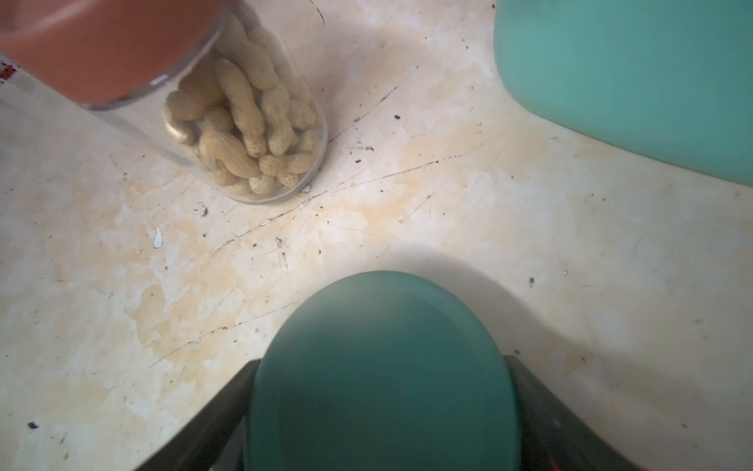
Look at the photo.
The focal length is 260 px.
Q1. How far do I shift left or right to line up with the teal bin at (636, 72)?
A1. right: 96 mm

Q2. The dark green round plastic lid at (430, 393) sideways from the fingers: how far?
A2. right: 14 mm

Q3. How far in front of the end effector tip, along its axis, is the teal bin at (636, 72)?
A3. 52 mm

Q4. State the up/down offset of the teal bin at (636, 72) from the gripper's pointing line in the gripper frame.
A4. up: 94 mm

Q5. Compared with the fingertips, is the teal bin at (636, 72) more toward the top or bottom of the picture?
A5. top

